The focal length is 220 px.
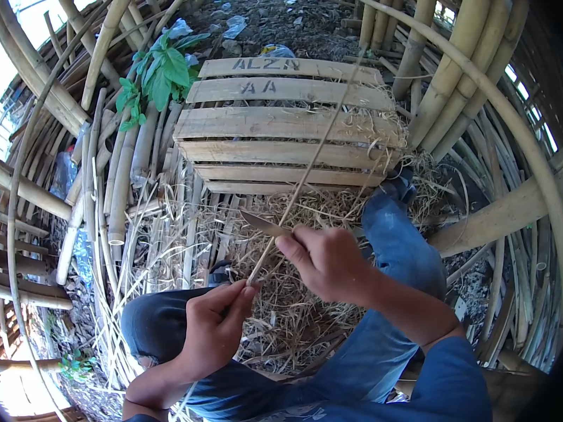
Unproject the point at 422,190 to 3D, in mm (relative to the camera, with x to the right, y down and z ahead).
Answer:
(591, -76, 756)

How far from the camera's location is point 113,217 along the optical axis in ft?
2.144

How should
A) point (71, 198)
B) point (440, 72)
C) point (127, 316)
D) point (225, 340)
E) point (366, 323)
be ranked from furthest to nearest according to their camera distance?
point (71, 198) > point (440, 72) > point (366, 323) > point (127, 316) > point (225, 340)

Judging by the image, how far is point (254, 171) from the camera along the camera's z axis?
24.41 inches

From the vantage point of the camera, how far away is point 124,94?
73.8cm

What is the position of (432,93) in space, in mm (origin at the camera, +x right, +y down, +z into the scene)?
(536, -396, 531)

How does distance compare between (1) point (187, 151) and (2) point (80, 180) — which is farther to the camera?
(2) point (80, 180)

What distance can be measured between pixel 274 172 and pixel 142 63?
3.152 feet

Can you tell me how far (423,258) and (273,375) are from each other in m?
0.513

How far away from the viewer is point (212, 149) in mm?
517

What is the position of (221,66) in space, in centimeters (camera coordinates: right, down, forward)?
(-18.2, -45.3, 54.8)

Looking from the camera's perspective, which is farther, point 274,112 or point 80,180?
point 80,180

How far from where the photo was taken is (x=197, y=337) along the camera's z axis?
0.186m

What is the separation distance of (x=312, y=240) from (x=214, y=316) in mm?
138

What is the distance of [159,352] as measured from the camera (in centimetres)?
24.4

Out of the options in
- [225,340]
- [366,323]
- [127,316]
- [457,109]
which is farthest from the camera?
[457,109]

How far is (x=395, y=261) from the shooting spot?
1.176ft

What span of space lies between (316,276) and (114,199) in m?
0.851

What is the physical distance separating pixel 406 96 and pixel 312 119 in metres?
1.040

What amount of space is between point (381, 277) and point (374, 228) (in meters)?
0.323

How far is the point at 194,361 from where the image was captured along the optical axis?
0.178 m

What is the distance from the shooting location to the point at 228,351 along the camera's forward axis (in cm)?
19.2

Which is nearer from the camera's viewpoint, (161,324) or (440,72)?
(161,324)
